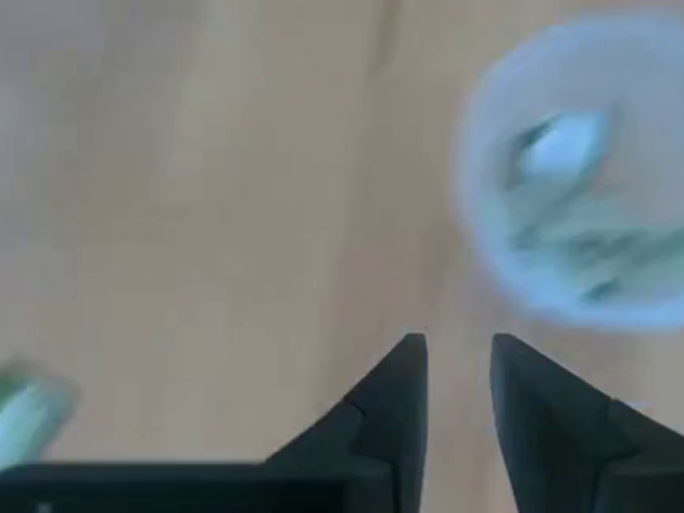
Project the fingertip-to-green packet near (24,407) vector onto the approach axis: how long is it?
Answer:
10.5 cm
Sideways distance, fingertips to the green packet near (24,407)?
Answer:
left: 18.9 cm
